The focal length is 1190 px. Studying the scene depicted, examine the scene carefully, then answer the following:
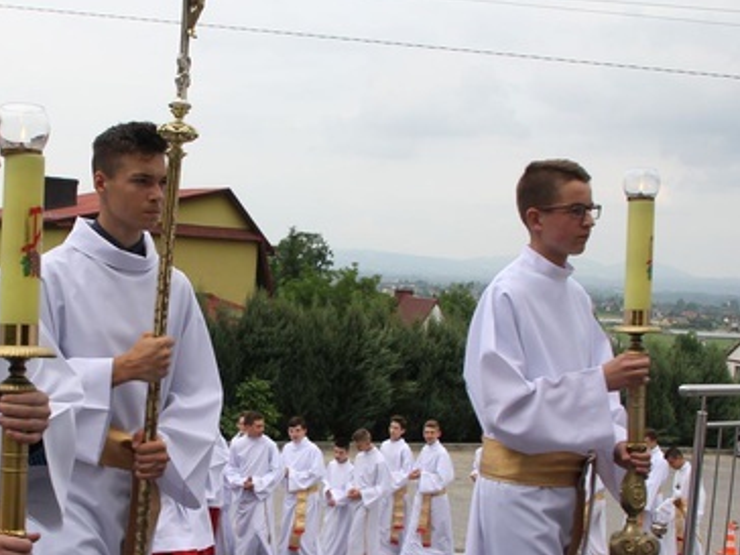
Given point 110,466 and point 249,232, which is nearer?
point 110,466

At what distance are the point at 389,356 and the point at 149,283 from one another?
31.7 meters

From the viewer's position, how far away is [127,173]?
431 cm

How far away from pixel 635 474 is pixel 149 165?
2.03 m

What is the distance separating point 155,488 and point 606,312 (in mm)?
3303

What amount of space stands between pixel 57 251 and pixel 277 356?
30250 millimetres

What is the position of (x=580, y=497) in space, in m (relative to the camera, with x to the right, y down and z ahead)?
(0.76, 0.80, 4.35)

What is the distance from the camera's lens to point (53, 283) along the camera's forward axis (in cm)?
430

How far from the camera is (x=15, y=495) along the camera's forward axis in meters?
2.41

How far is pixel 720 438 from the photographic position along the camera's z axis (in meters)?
6.61

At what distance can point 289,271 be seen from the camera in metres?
75.9

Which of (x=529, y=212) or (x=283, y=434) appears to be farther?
(x=283, y=434)

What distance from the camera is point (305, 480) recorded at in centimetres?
1690

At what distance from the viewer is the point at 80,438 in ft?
12.9

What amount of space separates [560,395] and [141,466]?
1.46 meters

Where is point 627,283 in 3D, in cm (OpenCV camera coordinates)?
(80, 2, 386)

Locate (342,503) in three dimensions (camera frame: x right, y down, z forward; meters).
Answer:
(-0.39, 3.25, 17.00)

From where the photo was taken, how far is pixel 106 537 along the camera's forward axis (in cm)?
402

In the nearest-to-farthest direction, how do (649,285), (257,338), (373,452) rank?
(649,285) → (373,452) → (257,338)

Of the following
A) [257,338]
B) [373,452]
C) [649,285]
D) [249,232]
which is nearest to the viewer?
[649,285]

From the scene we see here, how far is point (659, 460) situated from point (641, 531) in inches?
456

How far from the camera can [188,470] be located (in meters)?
4.30

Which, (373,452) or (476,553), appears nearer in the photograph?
(476,553)
